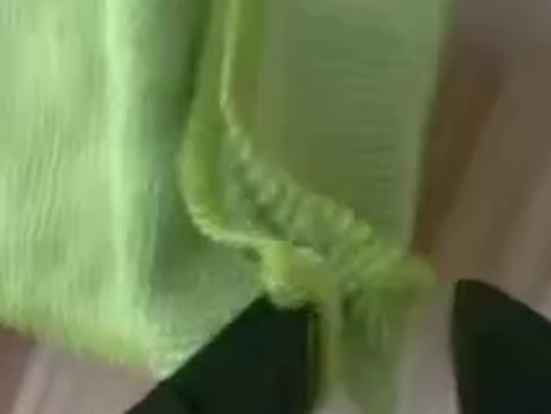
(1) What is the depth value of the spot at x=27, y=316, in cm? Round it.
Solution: Roughly 15 cm.
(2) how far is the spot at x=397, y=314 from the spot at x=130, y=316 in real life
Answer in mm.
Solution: ~45 mm
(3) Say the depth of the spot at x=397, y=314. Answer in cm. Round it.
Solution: Depth: 14 cm.
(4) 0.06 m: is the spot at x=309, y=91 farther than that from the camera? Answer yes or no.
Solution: yes
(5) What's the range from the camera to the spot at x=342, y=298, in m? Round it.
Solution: That's 0.12 m.
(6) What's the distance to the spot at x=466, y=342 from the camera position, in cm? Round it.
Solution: About 10 cm.
